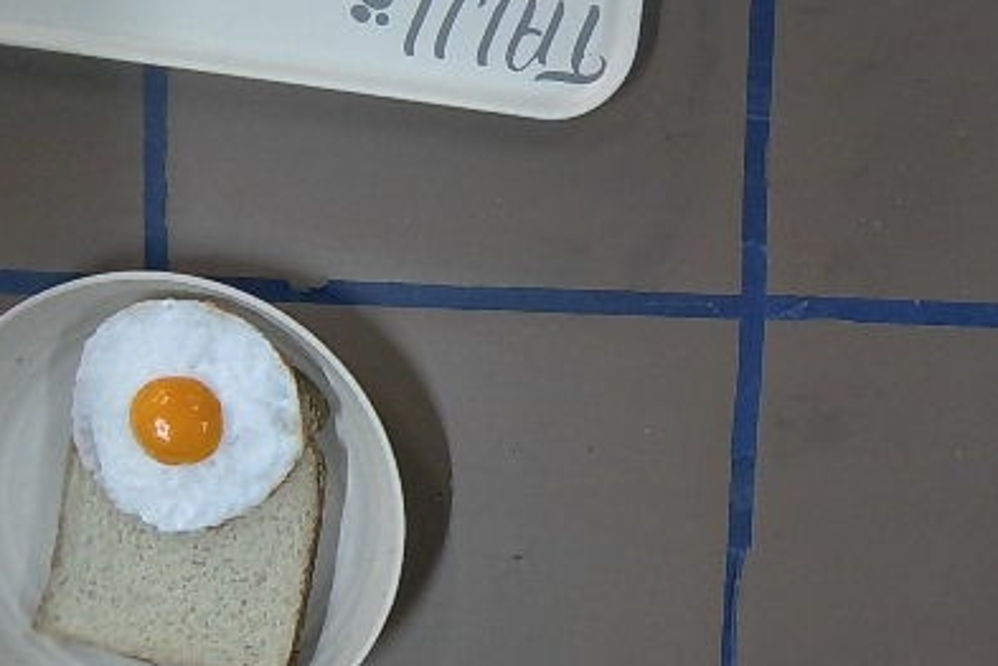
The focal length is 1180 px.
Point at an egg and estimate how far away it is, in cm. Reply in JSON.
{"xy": [189, 428], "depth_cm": 46.1}
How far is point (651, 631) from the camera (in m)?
0.50
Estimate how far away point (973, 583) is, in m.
0.50
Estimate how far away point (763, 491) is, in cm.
49.3
